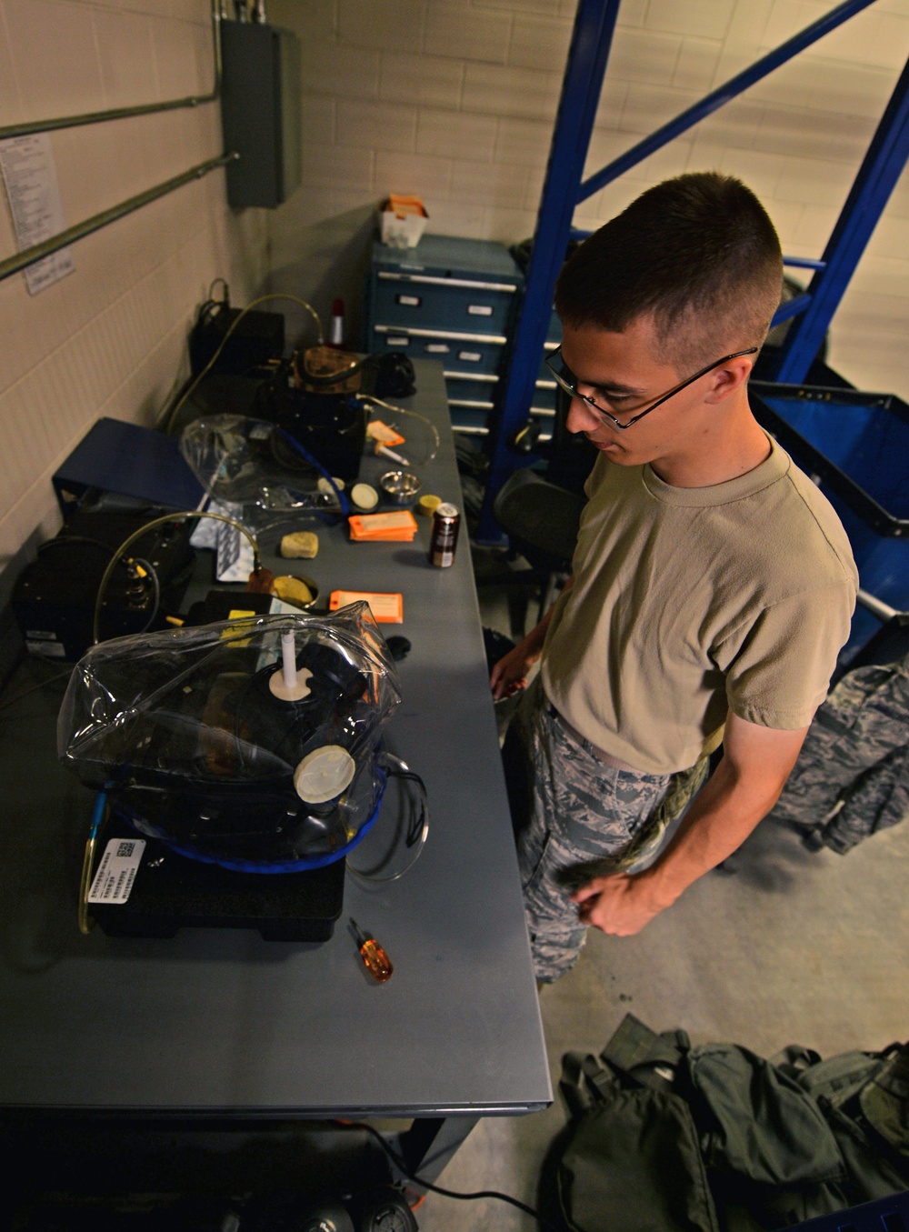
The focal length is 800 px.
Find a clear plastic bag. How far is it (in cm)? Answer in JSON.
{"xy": [236, 736], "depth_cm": 77.8}
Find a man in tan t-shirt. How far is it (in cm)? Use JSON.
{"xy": [670, 575], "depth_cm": 84.0}
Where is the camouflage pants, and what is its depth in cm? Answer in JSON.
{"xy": [576, 823], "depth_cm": 106.7}
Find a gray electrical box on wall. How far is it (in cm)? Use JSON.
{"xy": [260, 112], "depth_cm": 203.5}
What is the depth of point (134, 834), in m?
0.81
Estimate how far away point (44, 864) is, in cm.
85.6
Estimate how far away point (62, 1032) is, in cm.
73.7
